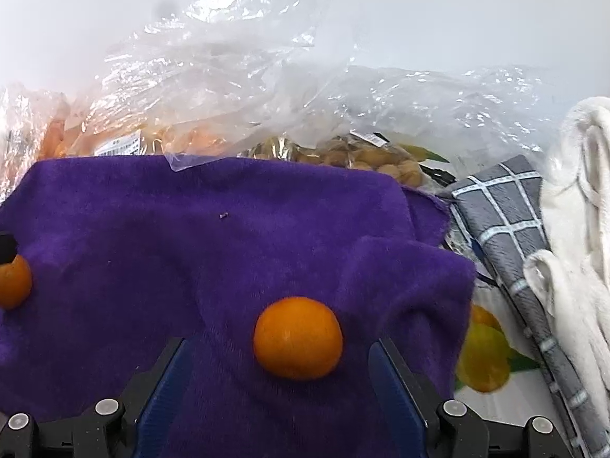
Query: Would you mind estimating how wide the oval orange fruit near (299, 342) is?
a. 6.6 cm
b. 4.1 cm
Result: b. 4.1 cm
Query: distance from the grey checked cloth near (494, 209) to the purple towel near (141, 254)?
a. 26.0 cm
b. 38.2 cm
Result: a. 26.0 cm
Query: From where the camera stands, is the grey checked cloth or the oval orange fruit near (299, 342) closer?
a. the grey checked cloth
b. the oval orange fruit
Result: b. the oval orange fruit
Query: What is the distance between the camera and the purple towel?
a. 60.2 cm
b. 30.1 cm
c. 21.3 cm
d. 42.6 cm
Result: c. 21.3 cm
